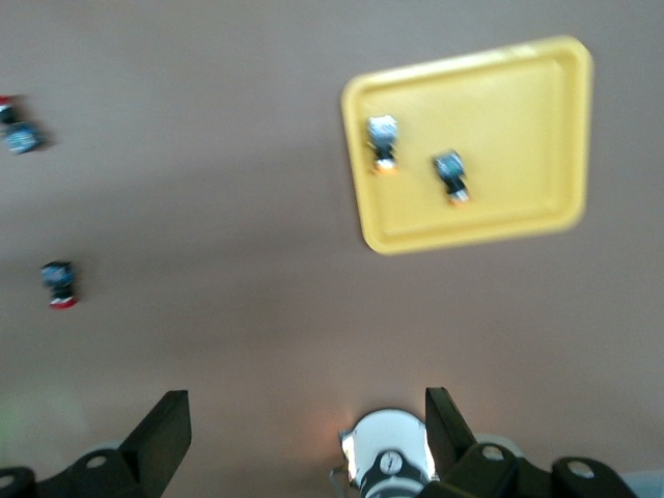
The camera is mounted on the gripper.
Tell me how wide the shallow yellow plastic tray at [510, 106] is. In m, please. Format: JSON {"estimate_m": 0.339}
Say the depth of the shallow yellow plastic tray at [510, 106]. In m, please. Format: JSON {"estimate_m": 0.577}
